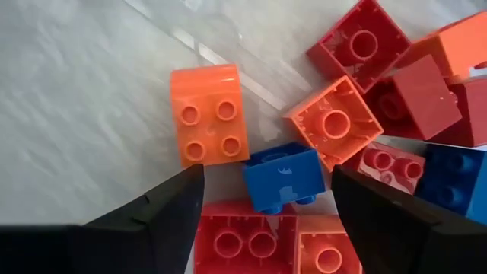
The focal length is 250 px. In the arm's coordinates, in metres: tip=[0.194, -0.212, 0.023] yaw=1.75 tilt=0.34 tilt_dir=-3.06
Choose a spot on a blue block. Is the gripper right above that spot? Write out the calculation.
Blue block: pixel (284, 177)
Where the gripper would land: (267, 178)
Error right in the picture ≈ 0.006 m
Error up in the picture ≈ 0.001 m
Picture right, in the arm's axes = (cos(yaw), sin(yaw)) = (cos(1.75), sin(1.75)) = (-0.178, 0.984)
Picture up, in the arm's axes = (-sin(yaw), cos(yaw)) = (-0.984, -0.178)
Move = error right · picture right + error up · picture up = 0.006 · (-0.178, 0.984) + 0.001 · (-0.984, -0.178) = (-0.002, 0.006) m
Target = tip + move = (0.194, -0.212) + (-0.002, 0.006) = (0.192, -0.206) m
Length of the move = √((-0.002)² + 0.006²) = 0.006 m
Lined up (within 0.02 m)? 0.006 < 0.02, so yes
